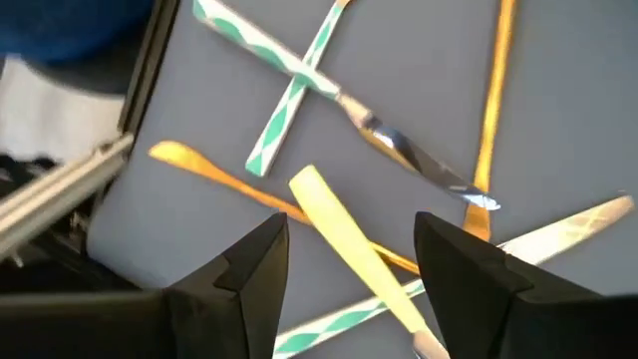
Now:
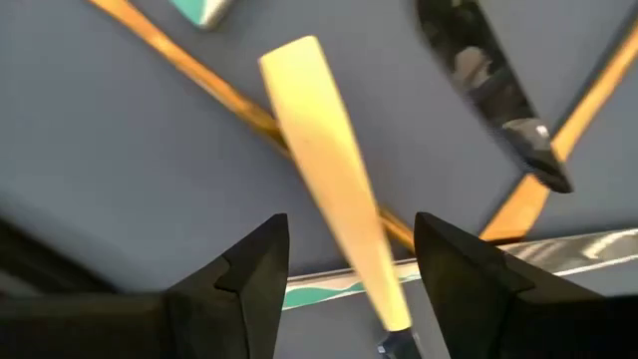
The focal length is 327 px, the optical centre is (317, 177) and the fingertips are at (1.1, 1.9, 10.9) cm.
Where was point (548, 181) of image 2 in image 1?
[484, 205]
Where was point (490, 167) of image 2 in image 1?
[442, 205]
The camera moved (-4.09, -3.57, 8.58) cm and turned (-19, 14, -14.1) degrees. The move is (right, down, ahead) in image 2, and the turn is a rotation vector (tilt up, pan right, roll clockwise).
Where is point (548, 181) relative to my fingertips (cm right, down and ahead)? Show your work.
Same point in image 1: (484, 205)
Lens distortion: small
Corrected for the turn = (484, 205) rotated by (19, -14, 14.1) degrees = (396, 126)
Shift in x = 396 - 548 = -152 px
Pixels from centre = 396 - 317 = 79 px
Depth = (focal length * move right - pixels from centre * move ahead) / shift = (327 * (-4.09) - 79 * 8.58) / (-152) = (-1337.43 - 677.82) / (-152) = -2015.25 / (-152) = 13.3 cm
Right of the camera = (x - centre x) * depth / focal length = (548 - 317) * 13.3 / 327 = 9.4 cm
Down from the camera = (y - centre y) * depth / focal length = (181 - 177) * 13.3 / 327 = 0.2 cm
From the fingertips = (right, down, depth) - fingertips = (9.4, 0.2, 13.3) - (1.1, 1.9, 10.9) = (8.3, -1.7, 2.4) cm
Would the fingertips close on that exact spot? no
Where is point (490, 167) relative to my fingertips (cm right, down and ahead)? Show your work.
Same point in image 1: (442, 205)
Lens distortion: small
Corrected for the turn = (442, 205) rotated by (19, -14, 14.1) degrees = (361, 116)
Shift in x = 361 - 490 = -129 px
Pixels from centre = 361 - 317 = 44 px
Depth = (focal length * move right - pixels from centre * move ahead) / shift = (327 * (-4.09) - 44 * 8.58) / (-129) = (-1337.43 - 377.52) / (-129) = -1714.95 / (-129) = 13.3 cm
Right of the camera = (x - centre x) * depth / focal length = (490 - 317) * 13.3 / 327 = 7.0 cm
Down from the camera = (y - centre y) * depth / focal length = (167 - 177) * 13.3 / 327 = -0.4 cm
From the fingertips = (right, down, depth) - fingertips = (7.0, -0.4, 13.3) - (1.1, 1.9, 10.9) = (5.9, -2.3, 2.4) cm
Would the fingertips close on that exact spot? no
